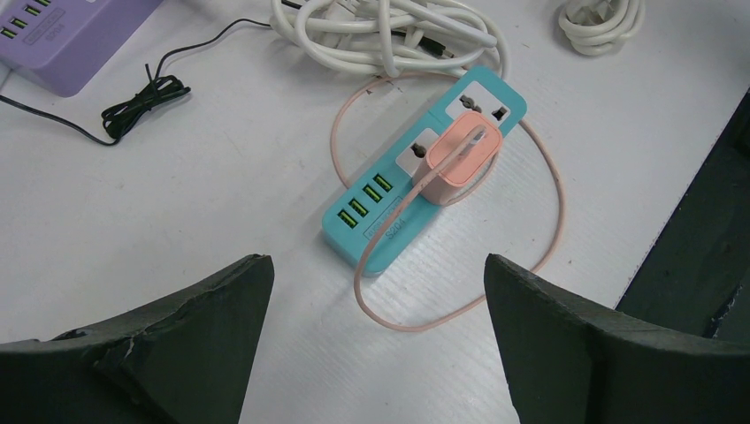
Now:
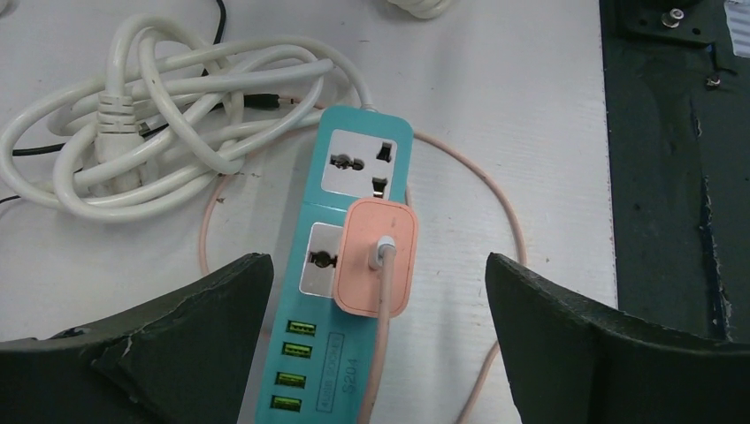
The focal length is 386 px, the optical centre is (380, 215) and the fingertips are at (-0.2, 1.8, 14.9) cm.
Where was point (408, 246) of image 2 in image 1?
[487, 154]
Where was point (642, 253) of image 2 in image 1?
[649, 305]
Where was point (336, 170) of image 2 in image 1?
[460, 105]
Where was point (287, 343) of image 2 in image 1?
[369, 186]
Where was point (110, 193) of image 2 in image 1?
[317, 42]
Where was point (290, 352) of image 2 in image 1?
[367, 192]
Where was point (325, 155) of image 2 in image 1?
[458, 93]
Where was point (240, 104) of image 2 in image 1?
[417, 39]
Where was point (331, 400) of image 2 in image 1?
[374, 234]
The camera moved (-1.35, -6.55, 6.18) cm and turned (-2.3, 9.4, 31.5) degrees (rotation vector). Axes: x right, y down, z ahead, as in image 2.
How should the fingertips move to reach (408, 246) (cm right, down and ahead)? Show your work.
In image 1: (487, 154)
Lens distortion: small
With the camera's turn undone = (487, 154) rotated by (2.3, -9.4, -31.5) degrees = (374, 111)
Parallax in y = 111 − 246 = -135 px
Pixels from centre = 111 − 215 = -104 px
Depth = (focal length × move down − pixels from centre × move ahead) ÷ parallax = (386 × (-6.55) − (-104) × 6.18) ÷ (-135) = (-2528.3 − (-642.72)) ÷ (-135) = -1885.58 ÷ (-135) = 14.0 cm
Right of the camera = (x − centre x) × depth ÷ focal length = (408 − 380) × 14.0 ÷ 386 = 1.0 cm
Down from the camera = (y − centre y) × depth ÷ focal length = (246 − 215) × 14.0 ÷ 386 = 1.1 cm
Offset = (right, down, depth) − fingertips = (1.0, 1.1, 14.0) − (-0.2, 1.8, 14.9) = (1.2, -0.7, -0.9) cm
Between the fingers? maybe
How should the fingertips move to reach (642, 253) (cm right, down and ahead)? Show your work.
In image 1: (649, 305)
Lens distortion: small
With the camera's turn undone = (649, 305) rotated by (2.3, -9.4, -31.5) degrees = (568, 159)
Parallax in y = 159 − 253 = -94 px
Pixels from centre = 159 − 215 = -56 px
Depth = (focal length × move down − pixels from centre × move ahead) ÷ parallax = (386 × (-6.55) − (-56) × 6.18) ÷ (-94) = (-2528.3 − (-346.08)) ÷ (-94) = -2182.22 ÷ (-94) = 23.2 cm
Right of the camera ≈ 16.0 cm
Down from the camera ≈ 2.3 cm
Offset = (right, down, depth) − fingertips = (16.0, 2.3, 23.2) − (-0.2, 1.8, 14.9) = (16.2, 0.5, 8.3) cm
Between the fingers? no
